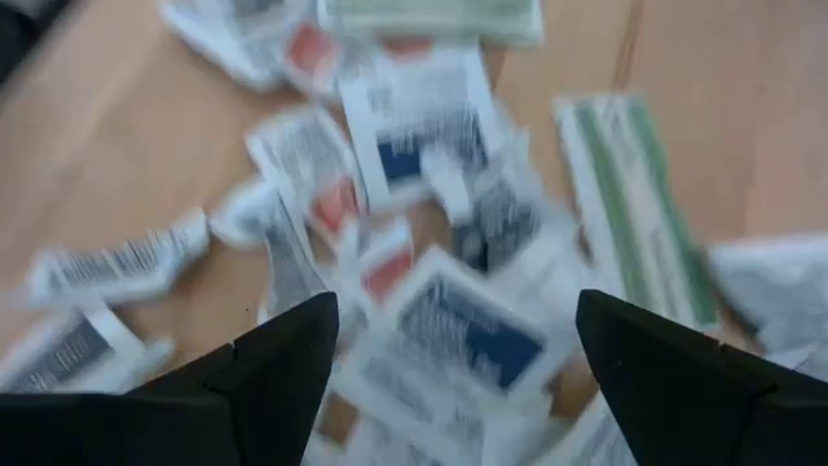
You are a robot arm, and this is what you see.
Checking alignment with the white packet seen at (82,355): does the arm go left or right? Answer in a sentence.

Compared with the jaws, the white packet seen at (82,355) is off to the left.

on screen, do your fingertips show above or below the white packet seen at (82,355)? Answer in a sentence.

The fingertips appear above the white packet seen at (82,355) in the image.

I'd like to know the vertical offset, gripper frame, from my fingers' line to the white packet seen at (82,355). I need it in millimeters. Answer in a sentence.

To line the gripper up with the white packet seen at (82,355) in its own frame, it must move 23 mm down.

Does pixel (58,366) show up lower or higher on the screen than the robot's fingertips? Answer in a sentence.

In the photo, pixel (58,366) appears lower than the robot's fingertips.

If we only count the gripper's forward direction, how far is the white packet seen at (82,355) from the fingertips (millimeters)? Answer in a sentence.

The axial distance from the jaws to the white packet seen at (82,355) is 8 mm.

